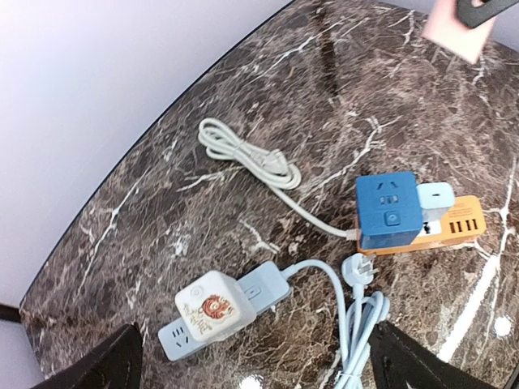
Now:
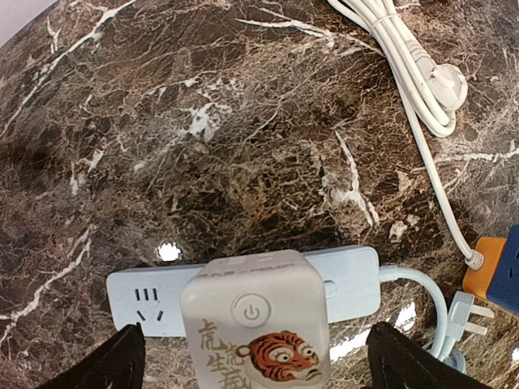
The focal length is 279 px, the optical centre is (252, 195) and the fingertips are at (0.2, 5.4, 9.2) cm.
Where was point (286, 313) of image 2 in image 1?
[209, 288]
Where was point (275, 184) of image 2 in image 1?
[221, 259]
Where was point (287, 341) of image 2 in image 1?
[214, 299]
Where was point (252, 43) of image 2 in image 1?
[187, 199]
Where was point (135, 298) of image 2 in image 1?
[173, 337]
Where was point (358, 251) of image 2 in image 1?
[261, 265]
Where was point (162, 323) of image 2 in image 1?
[189, 343]
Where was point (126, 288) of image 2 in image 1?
[168, 334]
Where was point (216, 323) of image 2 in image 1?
[187, 303]
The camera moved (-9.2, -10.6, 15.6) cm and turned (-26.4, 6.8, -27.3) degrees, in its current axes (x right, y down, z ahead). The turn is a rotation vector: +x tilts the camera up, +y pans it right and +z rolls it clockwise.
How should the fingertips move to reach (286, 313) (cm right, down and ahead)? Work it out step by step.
In image 1: (209, 288)
Lens distortion: small
Corrected for the turn = (209, 288) rotated by (26.4, -6.8, 27.3) degrees = (169, 123)
Disparity in y = 123 - 313 = -190 px
Pixels from centre = 123 - 195 = -72 px
Depth = (focal length × move down - pixels from centre × move ahead) / disparity = (279 × (-10.6) - (-72) × 15.6) / (-190) = (-2957.4 - (-1123.2)) / (-190) = -1834.2 / (-190) = 9.7 cm
Right of the camera ≈ 1.3 cm
Down from the camera ≈ 4.4 cm
From the fingertips = (right, down, depth) - fingertips = (1.3, 4.4, 9.7) - (0.2, 5.4, 9.2) = (1.1, -1.0, 0.5) cm
Between the fingers? maybe
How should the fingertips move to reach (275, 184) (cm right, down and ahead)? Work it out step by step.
In image 1: (221, 259)
Lens distortion: small
Corrected for the turn = (221, 259) rotated by (26.4, -6.8, 27.3) degrees = (191, 102)
Disparity in x = 191 - 275 = -84 px
Pixels from centre = 191 - 252 = -61 px
Depth = (focal length × move right - pixels from centre × move ahead) / disparity = (279 × (-9.2) - (-61) × 15.6) / (-84) = (-2566.8 - (-951.6)) / (-84) = -1615.2 / (-84) = 19.2 cm
Right of the camera = (x - centre x) × depth / focal length = (275 - 252) × 19.2 / 279 = 1.6 cm
Down from the camera = (y - centre y) × depth / focal length = (184 - 195) × 19.2 / 279 = -0.8 cm
From the fingertips = (right, down, depth) - fingertips = (1.6, -0.8, 19.2) - (0.2, 5.4, 9.2) = (1.4, -6.2, 10.0) cm
Between the fingers? no
